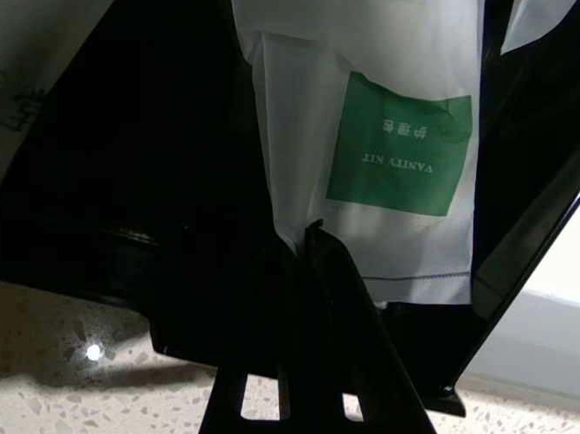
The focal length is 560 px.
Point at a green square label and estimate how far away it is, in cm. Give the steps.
Location: (380, 165)
Endpoints: (337, 134), (465, 160)
Size in the image = √((465 − 337)² + (160 − 134)²) = 131 px
Real size ≈ 3.2 cm
Distance = focal length × real size ÷ size in the image = 560 × 3.2 ÷ 131 = 13.7 cm
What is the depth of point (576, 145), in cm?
13.1
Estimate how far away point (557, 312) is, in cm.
35.2
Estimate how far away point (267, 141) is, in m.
0.129
